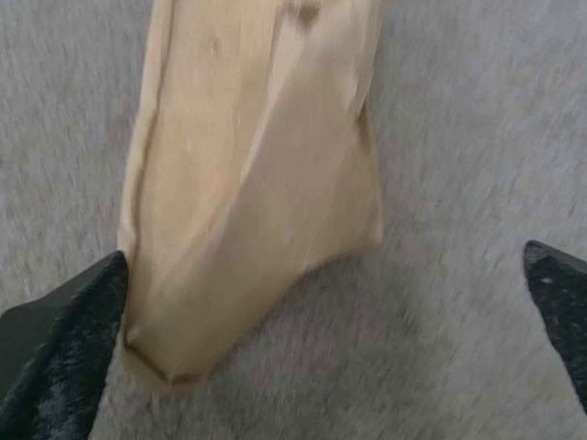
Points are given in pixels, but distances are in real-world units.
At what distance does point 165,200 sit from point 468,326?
97mm

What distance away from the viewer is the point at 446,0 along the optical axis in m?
0.203

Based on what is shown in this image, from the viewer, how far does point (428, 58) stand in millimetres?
189

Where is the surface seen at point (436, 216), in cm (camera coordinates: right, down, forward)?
(4.8, -0.1, 16.5)

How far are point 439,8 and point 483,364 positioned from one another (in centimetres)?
11.0

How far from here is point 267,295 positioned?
0.131 m

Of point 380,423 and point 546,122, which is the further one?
point 546,122

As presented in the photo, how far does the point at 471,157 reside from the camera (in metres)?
0.174

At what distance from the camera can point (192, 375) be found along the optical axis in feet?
0.439

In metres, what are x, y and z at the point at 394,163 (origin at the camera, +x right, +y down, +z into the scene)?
(0.035, -0.014, 0.171)

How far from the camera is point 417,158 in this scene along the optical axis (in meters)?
0.173

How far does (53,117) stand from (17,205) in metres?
0.026

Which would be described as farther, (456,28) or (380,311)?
(456,28)

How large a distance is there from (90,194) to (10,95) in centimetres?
4.1

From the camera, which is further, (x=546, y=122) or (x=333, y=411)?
(x=546, y=122)

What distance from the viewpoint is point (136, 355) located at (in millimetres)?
128

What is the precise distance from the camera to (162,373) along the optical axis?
0.430 ft

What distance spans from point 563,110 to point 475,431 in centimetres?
10.1

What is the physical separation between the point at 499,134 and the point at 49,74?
0.160 m

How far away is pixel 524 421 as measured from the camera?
0.145 meters

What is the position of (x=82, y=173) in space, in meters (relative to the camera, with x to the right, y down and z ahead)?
(-0.068, -0.011, 0.156)
